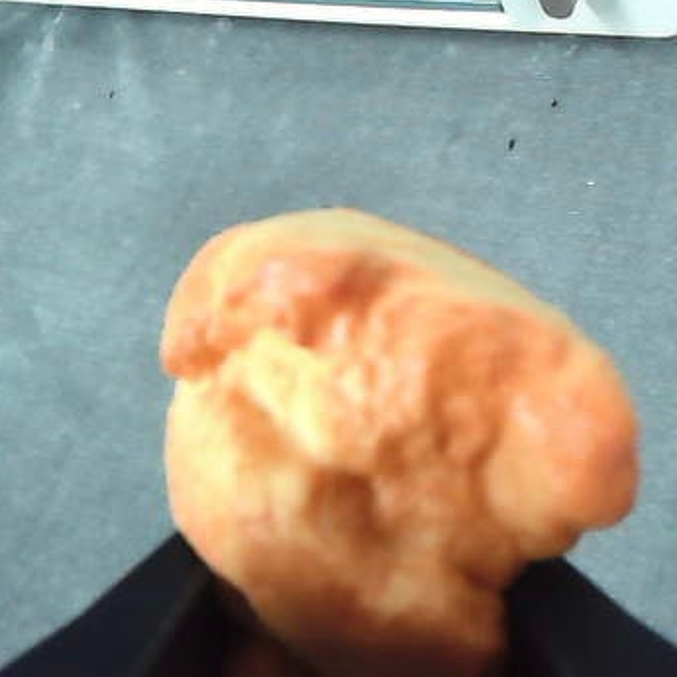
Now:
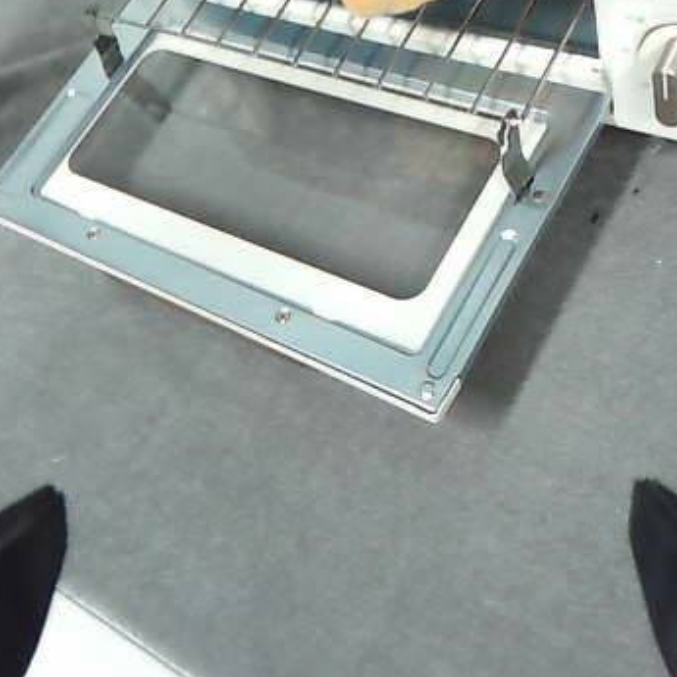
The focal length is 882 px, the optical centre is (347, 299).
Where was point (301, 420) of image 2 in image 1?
hidden
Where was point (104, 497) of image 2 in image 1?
[18, 560]
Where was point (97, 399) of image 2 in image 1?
out of view
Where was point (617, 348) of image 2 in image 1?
[555, 294]
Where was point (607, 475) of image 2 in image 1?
hidden
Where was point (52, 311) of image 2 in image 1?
out of view
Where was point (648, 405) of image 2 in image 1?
hidden
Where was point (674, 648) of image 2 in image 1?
on the gripper
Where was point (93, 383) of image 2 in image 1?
out of view
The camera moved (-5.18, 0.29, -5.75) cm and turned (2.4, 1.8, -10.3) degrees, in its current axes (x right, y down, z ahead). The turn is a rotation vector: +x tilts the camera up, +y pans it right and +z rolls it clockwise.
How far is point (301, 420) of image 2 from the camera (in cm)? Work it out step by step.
In image 1: hidden, so can't triangulate
Depth ~ 40.1 cm
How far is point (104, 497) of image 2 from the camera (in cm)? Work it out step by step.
In image 1: (18, 560)
Lens distortion: small
Without the rotation = (18, 560) rotated by (-2.4, -1.8, 10.3) degrees = (-64, 537)
Parallax in x = -64 - 104 = -168 px
Pixels from centre = -64 - 347 = -411 px
Depth = (focal length * move right - pixels from centre * move ahead) / parallax = (882 * (-5.18) - (-411) * (-5.75)) / (-168) = (-4568.76 - 2363.25) / (-168) = -6932.01 / (-168) = 41.3 cm
